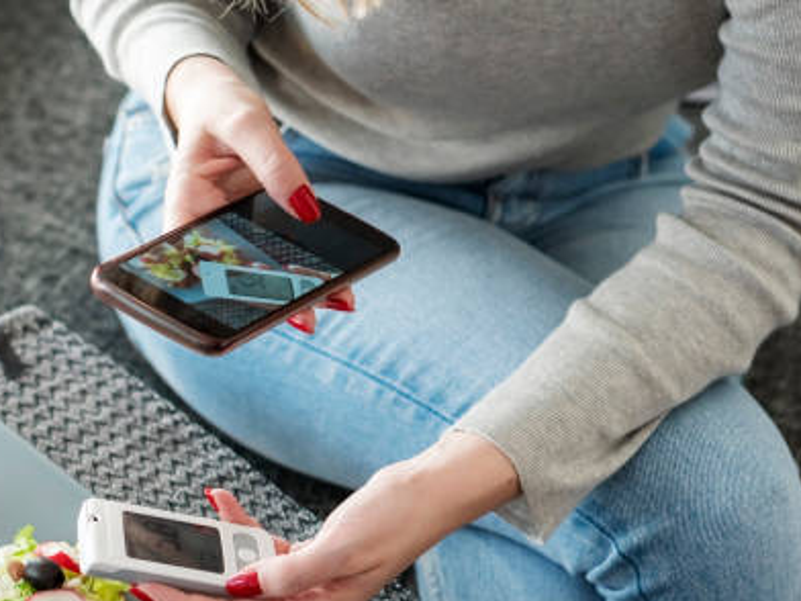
Operator: Depth to the smartphone at (240, 272), please. Tell me briefly.
Robot: Around 96.1 centimetres.
Operator: Report the depth value at point (507, 146). Tell me briefly.
Robot: Close to 115.2 centimetres.
Operator: I'd like the distance from the camera to point (489, 287). Answer in a sentence.
Robot: Point (489, 287) sits about 110.7 centimetres away.
Operator: Give me the depth of point (744, 334). Answer in a sentence.
Robot: The camera is 103.2 centimetres from point (744, 334).
